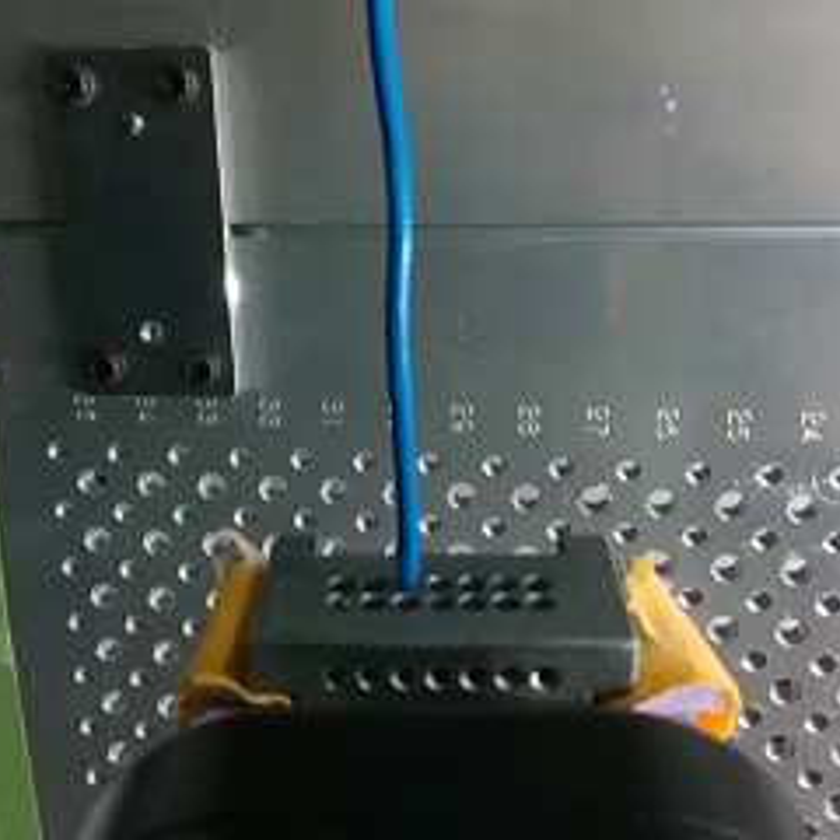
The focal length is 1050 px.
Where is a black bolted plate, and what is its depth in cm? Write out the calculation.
Position in the image: (138, 211)
Endpoints: (130, 50), (149, 393)
Apparent size = √((149 − 130)² + (393 − 50)²) = 344 px
Real size ≈ 9.7 cm
Depth = focal length × real size ÷ apparent size = 1050 × 9.7 ÷ 344 = 29.6 cm
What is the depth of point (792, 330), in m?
0.294
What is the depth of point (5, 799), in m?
0.383
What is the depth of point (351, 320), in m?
0.312
